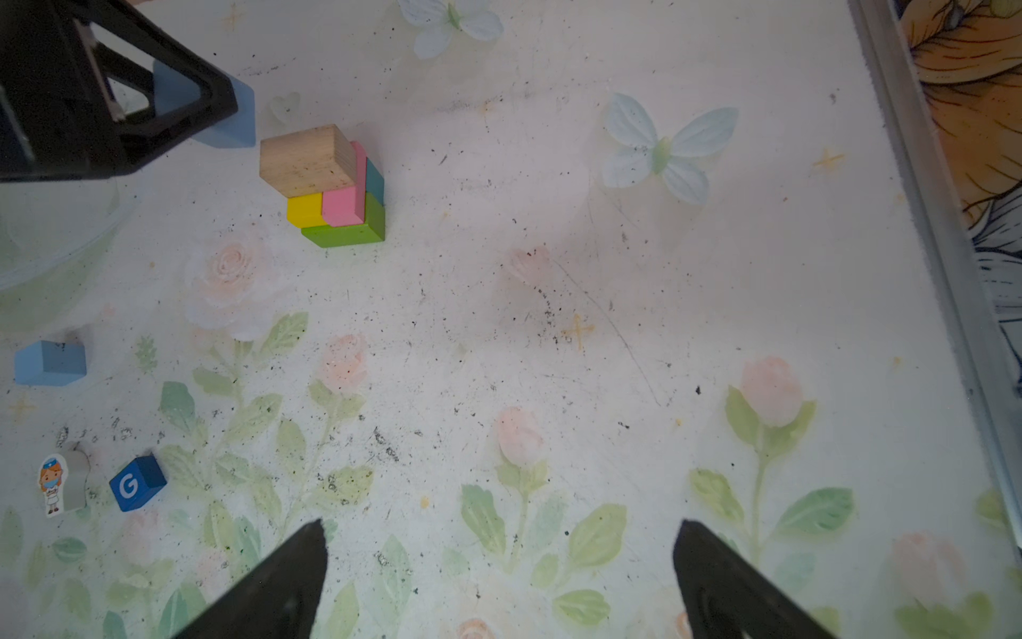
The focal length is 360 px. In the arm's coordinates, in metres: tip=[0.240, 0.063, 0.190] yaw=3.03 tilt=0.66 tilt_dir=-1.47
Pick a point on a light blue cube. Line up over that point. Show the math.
Light blue cube: pixel (232, 134)
Spot straight below the gripper: (535, 451)
Offset right in the image ~ -0.154 m
Offset up in the image ~ 0.169 m
Image right, in the arm's axes = (cos(yaw), sin(yaw)) = (cos(3.03), sin(3.03)) = (-0.994, 0.111)
Image up, in the arm's axes = (-sin(yaw), cos(yaw)) = (-0.111, -0.994)
Move = offset right * image right + offset up * image up = -0.154 * (-0.994, 0.111) + 0.169 * (-0.111, -0.994) = (0.134, -0.185) m
Goal = tip + move = (0.240, 0.063) + (0.134, -0.185) = (0.374, -0.122) m
Length of the move = sqrt(0.134**2 + (-0.185)**2) = 0.228 m
Lined up to begin with (within 0.02 m)? 0.228 >= 0.02, so no
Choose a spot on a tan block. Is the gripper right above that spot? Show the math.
Tan block: pixel (306, 161)
Spot straight below the gripper: (535, 451)
Offset right in the image ~ -0.153 m
Offset up in the image ~ 0.193 m
Image right, in the arm's axes = (cos(yaw), sin(yaw)) = (cos(3.03), sin(3.03)) = (-0.994, 0.111)
Image up, in the arm's axes = (-sin(yaw), cos(yaw)) = (-0.111, -0.994)
Move = offset right * image right + offset up * image up = -0.153 * (-0.994, 0.111) + 0.193 * (-0.111, -0.994) = (0.131, -0.209) m
Goal = tip + move = (0.240, 0.063) + (0.131, -0.209) = (0.371, -0.146) m
Length of the move = sqrt(0.131**2 + (-0.209)**2) = 0.247 m
Lined up (within 0.02 m)? 0.247 >= 0.02, so no
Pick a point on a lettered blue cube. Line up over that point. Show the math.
Lettered blue cube: pixel (136, 484)
Spot straight below the gripper: (535, 451)
Offset right in the image ~ -0.332 m
Offset up in the image ~ -0.027 m
Image right, in the arm's axes = (cos(yaw), sin(yaw)) = (cos(3.03), sin(3.03)) = (-0.994, 0.111)
Image up, in the arm's axes = (-sin(yaw), cos(yaw)) = (-0.111, -0.994)
Move = offset right * image right + offset up * image up = -0.332 * (-0.994, 0.111) + (-0.027) * (-0.111, -0.994) = (0.333, -0.010) m
Goal = tip + move = (0.240, 0.063) + (0.333, -0.010) = (0.573, 0.053) m
Length of the move = sqrt(0.333**2 + (-0.010)**2) = 0.333 m
Lined up to begin with (within 0.02 m)? 0.333 >= 0.02, so no
